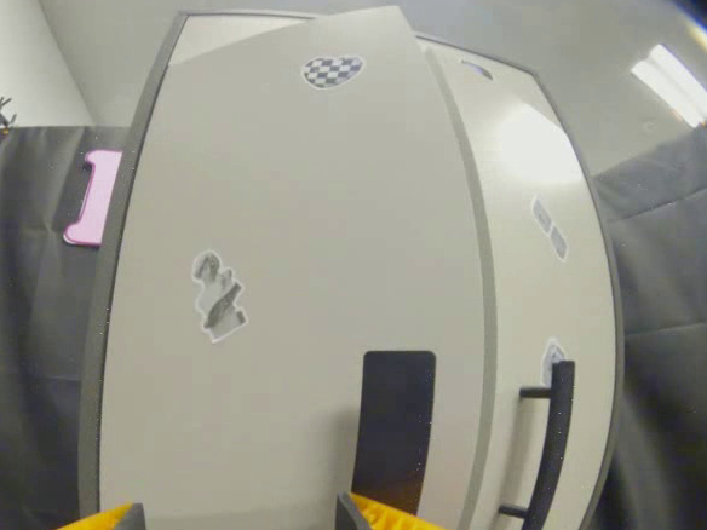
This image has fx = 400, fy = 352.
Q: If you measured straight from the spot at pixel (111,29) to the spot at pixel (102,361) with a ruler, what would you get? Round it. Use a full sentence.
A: The spot at pixel (111,29) and the spot at pixel (102,361) sit about 2.62 m from each other.
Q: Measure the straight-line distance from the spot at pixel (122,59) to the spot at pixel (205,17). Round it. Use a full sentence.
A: The straight-line distance between the spot at pixel (122,59) and the spot at pixel (205,17) is 2.31 m.
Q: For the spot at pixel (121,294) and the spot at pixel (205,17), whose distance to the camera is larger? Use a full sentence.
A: Of the pair the spot at pixel (121,294) and the spot at pixel (205,17), the one farther out is the spot at pixel (205,17).
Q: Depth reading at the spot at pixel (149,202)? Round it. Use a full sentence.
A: The depth of the spot at pixel (149,202) is 0.31 m.
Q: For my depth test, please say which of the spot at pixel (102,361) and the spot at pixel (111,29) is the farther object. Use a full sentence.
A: Of the spot at pixel (102,361) and the spot at pixel (111,29), the more distant from the viewpoint is the spot at pixel (111,29).
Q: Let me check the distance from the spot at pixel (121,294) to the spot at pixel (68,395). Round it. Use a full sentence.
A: The 3D distance between the spot at pixel (121,294) and the spot at pixel (68,395) comes to 0.73 m.
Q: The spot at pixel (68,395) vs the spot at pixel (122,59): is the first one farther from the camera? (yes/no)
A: no
